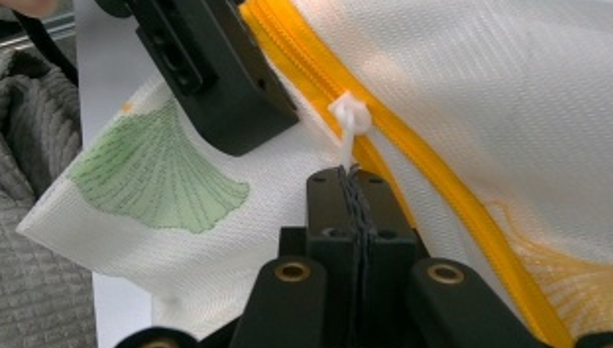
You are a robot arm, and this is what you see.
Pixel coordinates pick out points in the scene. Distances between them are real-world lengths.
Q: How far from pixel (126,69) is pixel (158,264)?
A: Around 10.1 cm
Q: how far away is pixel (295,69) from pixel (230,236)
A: Around 5.2 cm
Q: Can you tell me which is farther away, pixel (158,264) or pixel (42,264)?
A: Pixel (42,264)
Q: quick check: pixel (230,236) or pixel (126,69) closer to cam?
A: Pixel (230,236)
